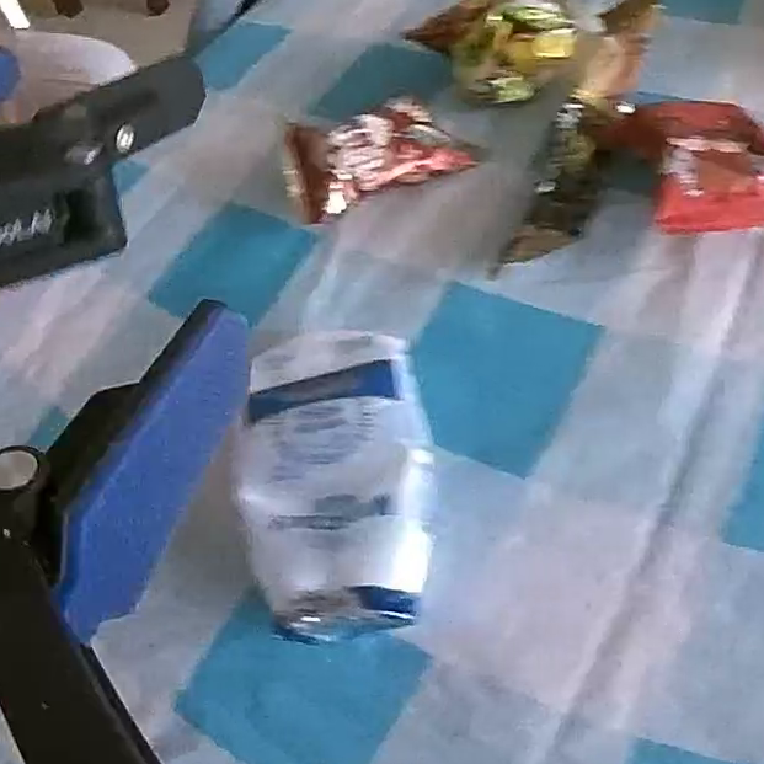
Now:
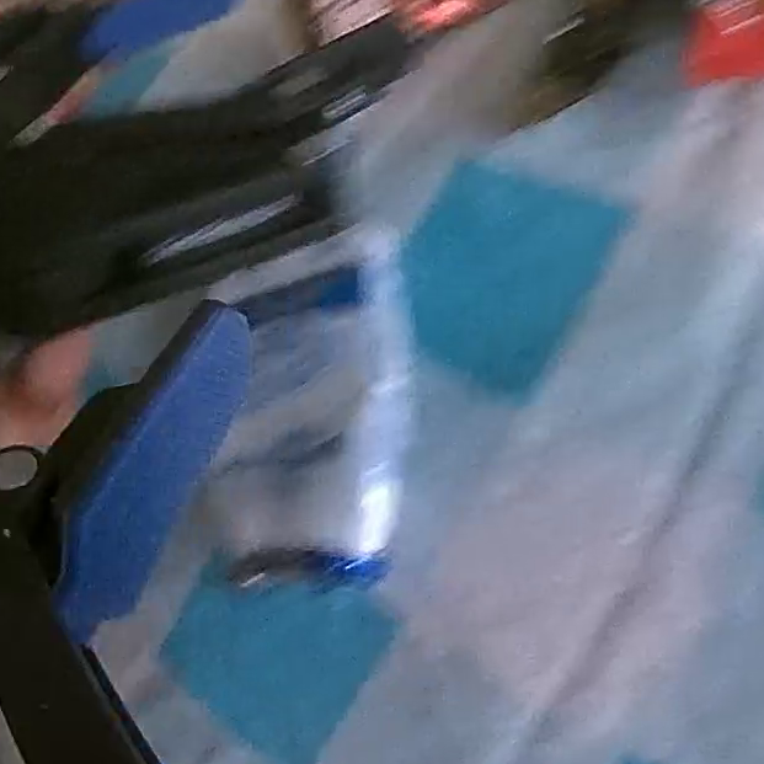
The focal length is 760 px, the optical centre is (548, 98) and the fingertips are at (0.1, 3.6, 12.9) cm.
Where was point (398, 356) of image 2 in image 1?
[421, 437]
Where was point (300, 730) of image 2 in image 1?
out of view
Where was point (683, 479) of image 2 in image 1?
[661, 524]
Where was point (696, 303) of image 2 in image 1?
[661, 396]
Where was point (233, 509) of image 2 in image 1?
[277, 564]
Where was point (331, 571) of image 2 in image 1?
[365, 616]
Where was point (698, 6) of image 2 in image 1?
[666, 175]
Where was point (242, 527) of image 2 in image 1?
[287, 578]
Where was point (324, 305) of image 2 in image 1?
[359, 394]
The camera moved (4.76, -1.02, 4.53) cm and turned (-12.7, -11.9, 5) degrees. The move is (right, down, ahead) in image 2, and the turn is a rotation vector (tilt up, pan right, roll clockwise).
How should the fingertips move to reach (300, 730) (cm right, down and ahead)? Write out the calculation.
Same point in image 1: out of view, so can't triangulate
Estimated depth ≈ 11.9 cm
Right of the camera ≈ -5.6 cm
Down from the camera ≈ 14.2 cm
Offset = (right, down, depth) - fingertips = (-5.6, 14.2, 11.9) - (0.1, 3.6, 12.9) = (-5.7, 10.6, -1.0) cm
If I closed now, would that point be between the fingertips? no
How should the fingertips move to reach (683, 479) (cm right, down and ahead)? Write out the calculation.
Same point in image 1: (661, 524)
Lens distortion: large, but it has little effect on this depth
With the camera's turn undone = (661, 524) rotated by (12.7, 11.9, -5) degrees = (841, 323)
Disparity in x = 841 - 683 = 158 px
Pixels from centre = 841 - 548 = 293 px
Depth = (focal length * move right - pixels from centre * move ahead) / disparity = (760 * 4.76 - 293 * 4.53) / 158 = (3617.6 - 1327.29) / 158 = 2290.31 / 158 = 14.5 cm
Right of the camera ≈ 2.9 cm
Down from the camera ≈ 8.1 cm
Offset = (right, down, depth) - fingertips = (2.9, 8.1, 14.5) - (0.1, 3.6, 12.9) = (2.8, 4.5, 1.6) cm
If I closed now, would that point be between the fingertips? no
